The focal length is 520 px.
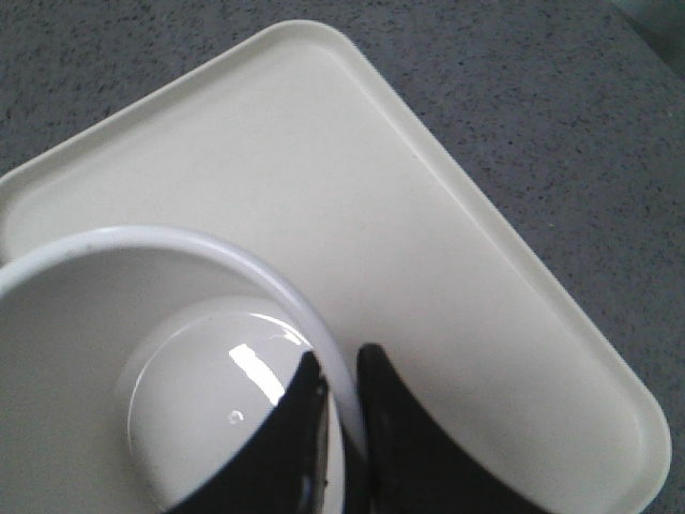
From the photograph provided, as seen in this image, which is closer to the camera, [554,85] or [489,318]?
[489,318]

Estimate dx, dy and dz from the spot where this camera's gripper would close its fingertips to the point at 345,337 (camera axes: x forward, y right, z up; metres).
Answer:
(0.137, -0.001, -0.013)

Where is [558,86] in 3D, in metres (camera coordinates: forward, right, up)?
(0.309, 0.124, 0.093)

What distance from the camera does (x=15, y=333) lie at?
116mm

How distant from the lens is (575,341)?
10.36 inches

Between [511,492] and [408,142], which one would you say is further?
[408,142]

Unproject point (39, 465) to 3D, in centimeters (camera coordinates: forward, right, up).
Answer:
(12.6, -7.3, -5.2)

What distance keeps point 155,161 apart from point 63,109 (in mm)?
56

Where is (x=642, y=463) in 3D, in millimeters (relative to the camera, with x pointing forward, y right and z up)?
(246, 138, -101)

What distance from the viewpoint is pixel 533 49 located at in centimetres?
31.4

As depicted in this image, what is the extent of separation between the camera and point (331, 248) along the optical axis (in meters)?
0.266

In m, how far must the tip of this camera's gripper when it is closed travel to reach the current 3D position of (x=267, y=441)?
0.041

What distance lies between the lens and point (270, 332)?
6.97 inches

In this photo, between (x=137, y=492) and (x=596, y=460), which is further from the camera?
(x=596, y=460)

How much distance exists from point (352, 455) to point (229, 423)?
0.291 ft

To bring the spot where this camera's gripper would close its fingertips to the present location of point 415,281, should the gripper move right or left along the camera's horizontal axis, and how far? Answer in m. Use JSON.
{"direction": "right", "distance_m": 0.035}

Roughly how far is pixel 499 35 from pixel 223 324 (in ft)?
0.808

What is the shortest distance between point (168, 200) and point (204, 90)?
6.4cm

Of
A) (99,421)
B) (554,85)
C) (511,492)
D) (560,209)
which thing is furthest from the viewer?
(554,85)

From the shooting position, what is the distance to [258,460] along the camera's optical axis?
73mm

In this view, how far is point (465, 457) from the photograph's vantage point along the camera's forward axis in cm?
7.3

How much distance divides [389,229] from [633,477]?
0.162 m

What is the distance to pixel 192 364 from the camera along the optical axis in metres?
0.168

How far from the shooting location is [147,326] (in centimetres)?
15.4

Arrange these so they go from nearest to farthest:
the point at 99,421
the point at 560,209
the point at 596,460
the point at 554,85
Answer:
the point at 99,421 → the point at 596,460 → the point at 560,209 → the point at 554,85

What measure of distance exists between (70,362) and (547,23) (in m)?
0.314

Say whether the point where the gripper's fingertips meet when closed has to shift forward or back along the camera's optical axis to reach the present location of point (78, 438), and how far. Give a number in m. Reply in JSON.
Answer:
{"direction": "forward", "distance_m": 0.022}
